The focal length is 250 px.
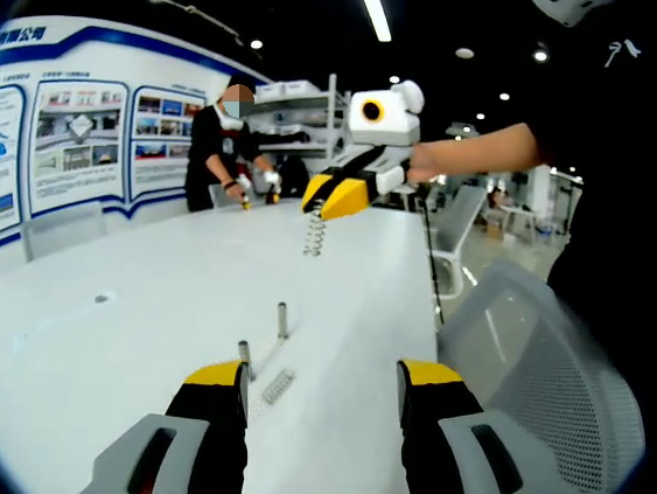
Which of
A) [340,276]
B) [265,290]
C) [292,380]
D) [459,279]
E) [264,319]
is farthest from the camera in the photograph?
[459,279]

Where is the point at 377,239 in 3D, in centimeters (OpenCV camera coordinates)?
(18.2, -2.6, 90.8)

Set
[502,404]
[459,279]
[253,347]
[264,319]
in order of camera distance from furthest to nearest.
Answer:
[459,279] > [264,319] > [253,347] > [502,404]

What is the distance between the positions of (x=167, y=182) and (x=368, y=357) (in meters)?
2.529

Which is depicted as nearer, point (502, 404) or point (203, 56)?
point (502, 404)

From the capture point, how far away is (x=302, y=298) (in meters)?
0.461

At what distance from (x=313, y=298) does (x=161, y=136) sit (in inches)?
94.26

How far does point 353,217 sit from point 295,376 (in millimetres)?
1082

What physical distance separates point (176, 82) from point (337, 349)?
2785 mm

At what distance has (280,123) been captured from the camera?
3.448 m

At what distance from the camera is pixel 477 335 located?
0.935 feet

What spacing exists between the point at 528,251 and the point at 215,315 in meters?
4.677

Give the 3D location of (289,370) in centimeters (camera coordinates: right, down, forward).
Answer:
(-4.7, 15.5, 28.1)

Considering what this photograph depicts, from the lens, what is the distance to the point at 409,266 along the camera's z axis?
65.6 centimetres

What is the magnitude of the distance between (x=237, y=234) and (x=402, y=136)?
752 mm

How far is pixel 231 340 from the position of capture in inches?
12.67

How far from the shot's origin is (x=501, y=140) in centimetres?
27.7

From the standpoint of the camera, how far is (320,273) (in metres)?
0.577

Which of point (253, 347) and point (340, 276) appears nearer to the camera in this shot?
point (253, 347)

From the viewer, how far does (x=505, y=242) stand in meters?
3.702

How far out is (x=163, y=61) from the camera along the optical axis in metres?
1.487

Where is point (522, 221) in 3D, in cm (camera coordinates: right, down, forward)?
(410.7, -53.5, 403.6)

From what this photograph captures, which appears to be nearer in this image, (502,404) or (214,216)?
(502,404)
